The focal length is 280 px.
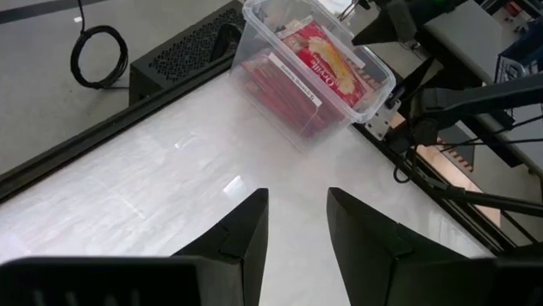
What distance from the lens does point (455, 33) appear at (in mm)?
786

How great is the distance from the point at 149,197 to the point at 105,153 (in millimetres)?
84

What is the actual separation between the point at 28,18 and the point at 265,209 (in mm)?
1829

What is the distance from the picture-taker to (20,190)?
0.31 metres

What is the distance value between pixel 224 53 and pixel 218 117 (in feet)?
0.61

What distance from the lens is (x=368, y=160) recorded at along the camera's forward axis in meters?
0.59

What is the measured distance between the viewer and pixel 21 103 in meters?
1.14

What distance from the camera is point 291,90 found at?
0.45 metres

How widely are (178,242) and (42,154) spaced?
190 millimetres

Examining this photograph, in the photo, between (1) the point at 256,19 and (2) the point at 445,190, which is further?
(2) the point at 445,190

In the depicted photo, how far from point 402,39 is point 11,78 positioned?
1508 mm

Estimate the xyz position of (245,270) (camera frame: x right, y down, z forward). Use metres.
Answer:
(-0.006, 0.026, 0.062)

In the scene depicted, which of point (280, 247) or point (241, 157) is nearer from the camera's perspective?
point (280, 247)

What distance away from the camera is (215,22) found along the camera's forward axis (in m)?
0.92

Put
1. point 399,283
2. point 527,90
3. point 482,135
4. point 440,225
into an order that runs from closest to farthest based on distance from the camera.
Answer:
point 399,283 < point 527,90 < point 440,225 < point 482,135

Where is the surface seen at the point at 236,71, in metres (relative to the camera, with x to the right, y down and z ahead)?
(-0.064, -0.149, 0.515)

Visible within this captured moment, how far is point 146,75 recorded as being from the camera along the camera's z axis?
77.5cm

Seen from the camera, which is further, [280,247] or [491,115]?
[491,115]

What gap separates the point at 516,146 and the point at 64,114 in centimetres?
166.1

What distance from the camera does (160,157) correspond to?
39.9cm

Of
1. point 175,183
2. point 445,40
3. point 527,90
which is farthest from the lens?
point 445,40

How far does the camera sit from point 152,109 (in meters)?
0.42

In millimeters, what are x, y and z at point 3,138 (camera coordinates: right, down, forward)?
(-1010, -55, 1051)
